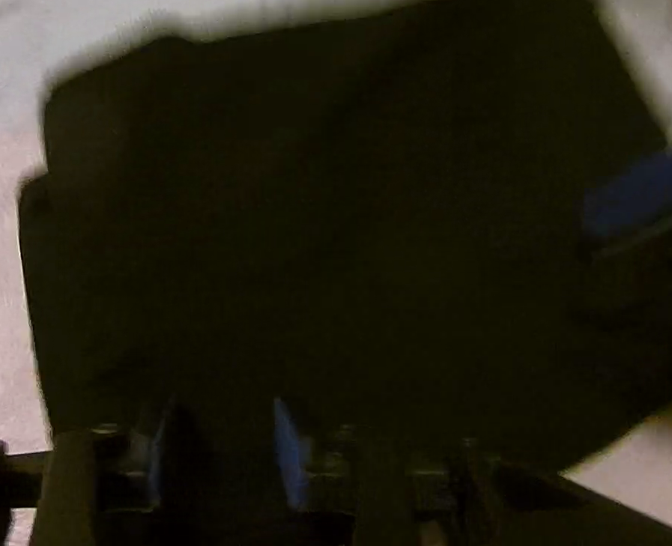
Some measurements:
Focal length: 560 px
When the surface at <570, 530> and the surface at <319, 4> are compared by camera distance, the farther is the surface at <319, 4>.
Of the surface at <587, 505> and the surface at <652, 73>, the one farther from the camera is the surface at <652, 73>.
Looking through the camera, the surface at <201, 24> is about 30.5 cm away.
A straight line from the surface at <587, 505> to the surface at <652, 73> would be 38.4 cm long.
